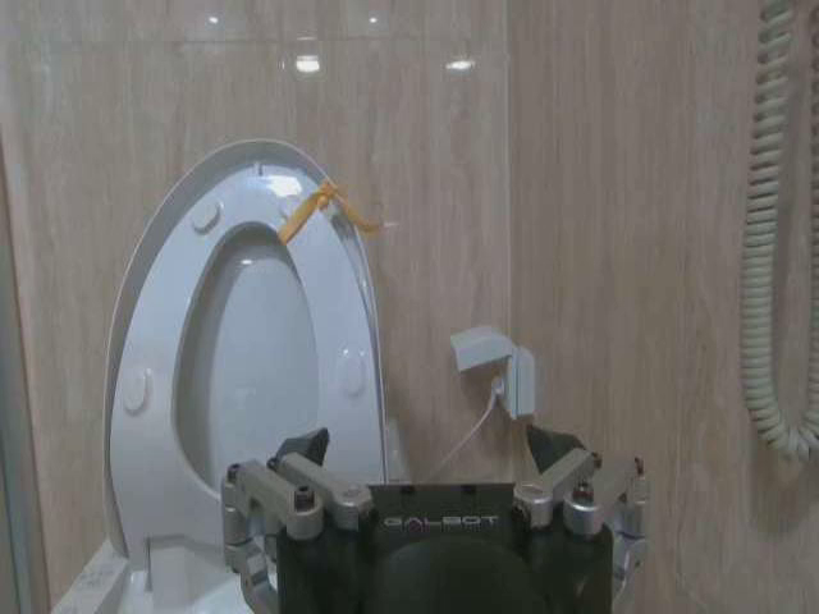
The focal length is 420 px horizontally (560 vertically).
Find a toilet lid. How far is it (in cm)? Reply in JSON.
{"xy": [243, 342], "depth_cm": 62.5}
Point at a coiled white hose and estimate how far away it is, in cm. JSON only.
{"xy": [795, 440], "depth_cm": 27.3}
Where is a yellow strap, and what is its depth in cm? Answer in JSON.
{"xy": [328, 192], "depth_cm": 60.6}
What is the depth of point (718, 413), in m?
0.364
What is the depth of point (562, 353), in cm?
68.1
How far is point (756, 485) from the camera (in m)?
0.329
